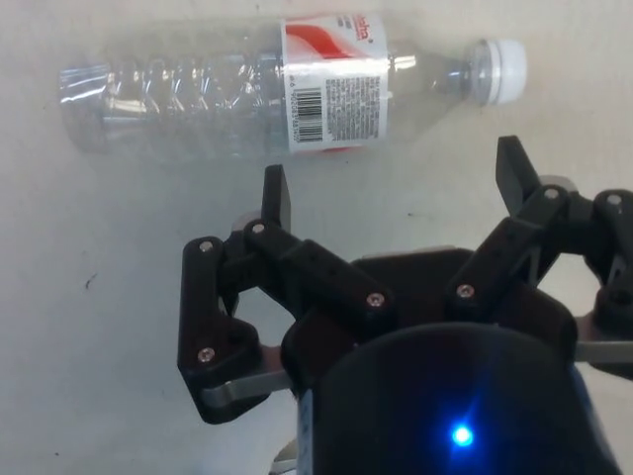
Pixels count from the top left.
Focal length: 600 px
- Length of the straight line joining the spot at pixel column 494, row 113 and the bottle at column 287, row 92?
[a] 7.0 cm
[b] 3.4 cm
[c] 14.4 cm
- c
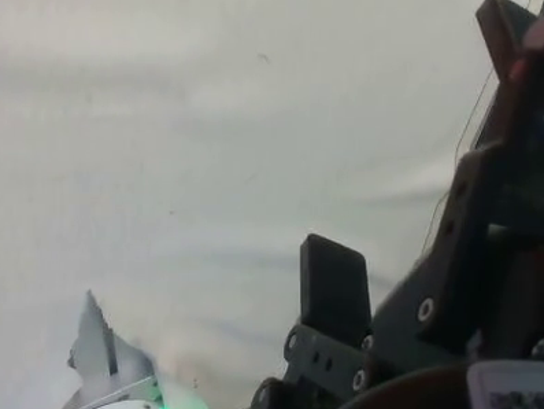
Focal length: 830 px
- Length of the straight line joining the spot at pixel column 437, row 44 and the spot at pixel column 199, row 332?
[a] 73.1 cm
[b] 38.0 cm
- b
